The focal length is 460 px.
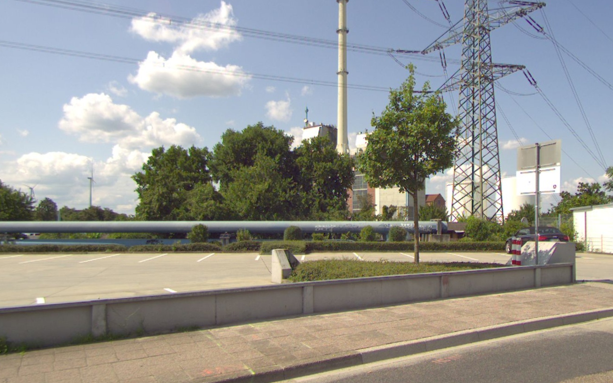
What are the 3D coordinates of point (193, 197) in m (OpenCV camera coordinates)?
(-10.07, 0.59, 41.04)

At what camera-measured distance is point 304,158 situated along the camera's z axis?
224 feet

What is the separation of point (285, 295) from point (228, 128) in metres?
68.4

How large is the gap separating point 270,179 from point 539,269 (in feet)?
113

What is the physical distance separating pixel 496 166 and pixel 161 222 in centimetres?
5344

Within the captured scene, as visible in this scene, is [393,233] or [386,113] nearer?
[386,113]

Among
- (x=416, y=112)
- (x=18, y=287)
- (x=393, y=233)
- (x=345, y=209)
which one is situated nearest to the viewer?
(x=416, y=112)

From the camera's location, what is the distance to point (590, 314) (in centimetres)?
753

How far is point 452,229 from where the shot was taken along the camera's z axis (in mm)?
46244

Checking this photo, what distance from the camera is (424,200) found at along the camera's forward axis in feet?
254

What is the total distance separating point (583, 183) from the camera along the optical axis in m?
62.6

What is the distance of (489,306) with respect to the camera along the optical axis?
754 centimetres

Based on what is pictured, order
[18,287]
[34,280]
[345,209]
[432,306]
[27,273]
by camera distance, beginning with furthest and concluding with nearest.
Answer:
[345,209], [27,273], [34,280], [18,287], [432,306]

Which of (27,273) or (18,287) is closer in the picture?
(18,287)

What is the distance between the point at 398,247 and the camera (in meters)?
25.1

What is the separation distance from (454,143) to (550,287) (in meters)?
3.66

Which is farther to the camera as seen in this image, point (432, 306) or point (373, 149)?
point (373, 149)

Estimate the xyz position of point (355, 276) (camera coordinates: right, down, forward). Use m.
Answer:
(0.81, 1.36, 7.55)

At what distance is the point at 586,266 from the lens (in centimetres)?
1448

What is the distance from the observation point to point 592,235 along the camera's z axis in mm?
25380

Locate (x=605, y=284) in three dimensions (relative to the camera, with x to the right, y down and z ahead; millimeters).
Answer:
(6751, 2019, 10041)

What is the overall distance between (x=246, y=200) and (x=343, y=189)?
30.4 m

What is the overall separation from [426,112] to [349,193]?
61.3m
